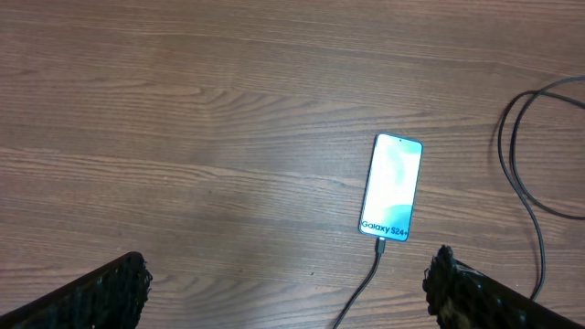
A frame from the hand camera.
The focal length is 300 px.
Question: Camera-to-pixel column 310, row 126 range in centimetres? Just the number.
Answer: 46.7

Question: For my depth test, please say which of pixel column 462, row 302 and pixel column 483, row 231 is the farther object.
Answer: pixel column 483, row 231

Question: Range to pixel column 32, row 300 in centimetres? Just the number.
Answer: 40.9

Question: Tell me how far into the scene pixel column 177, row 232 sits, measured from the camera. (in centimetres) Just the number.
Answer: 43.2

Question: Along the viewing direction, how far away is pixel column 40, row 241 in centimetres? Just the number.
Answer: 41.9

Question: Give me the range from the camera to pixel column 21, row 164. (in centimetres) Just the number.
Answer: 43.2

Question: How far is pixel column 21, row 164 away from pixel column 32, row 300 in centimetres? Just the number.
Answer: 19.4

